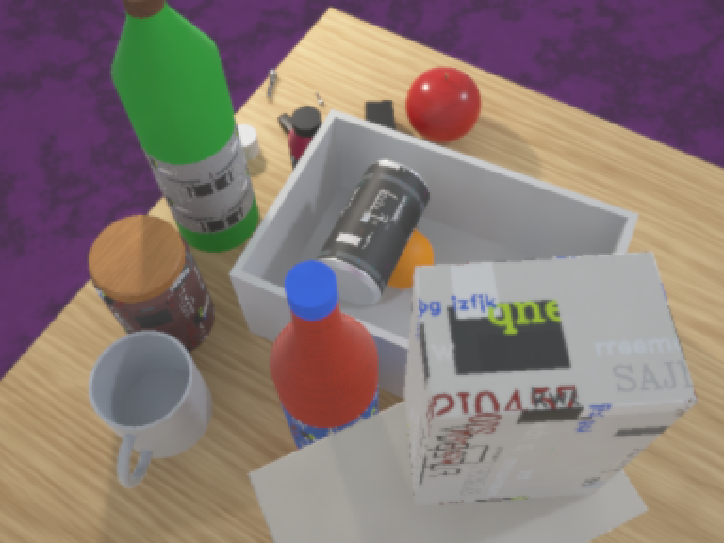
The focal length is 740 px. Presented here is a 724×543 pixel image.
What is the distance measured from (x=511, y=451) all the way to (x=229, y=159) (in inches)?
17.09

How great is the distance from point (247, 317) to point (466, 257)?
0.765 ft

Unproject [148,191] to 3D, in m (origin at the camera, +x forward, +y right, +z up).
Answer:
(1.918, -0.556, 0.208)

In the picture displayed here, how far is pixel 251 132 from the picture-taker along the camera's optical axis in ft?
2.704

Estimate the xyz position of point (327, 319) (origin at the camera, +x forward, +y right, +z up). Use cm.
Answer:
(43.7, -2.0, -2.8)

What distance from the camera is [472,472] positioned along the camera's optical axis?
35.1 centimetres

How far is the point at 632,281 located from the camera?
299 millimetres

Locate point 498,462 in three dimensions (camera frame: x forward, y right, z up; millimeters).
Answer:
(339, 61, -86)

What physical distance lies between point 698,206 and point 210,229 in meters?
0.516

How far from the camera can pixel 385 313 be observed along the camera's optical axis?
0.741 metres

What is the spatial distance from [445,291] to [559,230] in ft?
1.453

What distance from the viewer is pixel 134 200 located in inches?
75.00

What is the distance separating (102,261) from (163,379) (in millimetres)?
145

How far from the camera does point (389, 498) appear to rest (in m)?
0.414

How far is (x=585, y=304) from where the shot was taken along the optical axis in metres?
0.295

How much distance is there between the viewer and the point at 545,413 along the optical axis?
0.912 ft

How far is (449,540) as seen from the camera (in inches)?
15.87

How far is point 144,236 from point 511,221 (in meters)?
0.349
